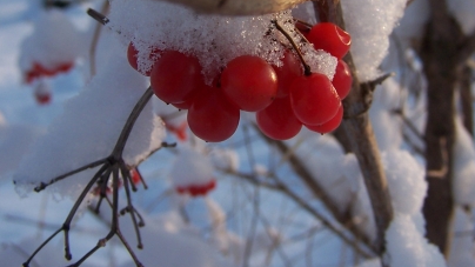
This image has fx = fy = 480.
what depth is the brown branch at (437,97) at
Options: 0.07 metres | 0.22 metres | 0.12 metres
0.22 metres
Which object, the branch fork at (102,181) or the red berry at (249,82), has more distance to the camera?
Options: the red berry | the branch fork
the branch fork
Please report the distance between the lens and the cluster of red berry at (256,88).
Options: 0.08 metres | 0.12 metres | 0.04 metres | 0.06 metres
0.08 metres
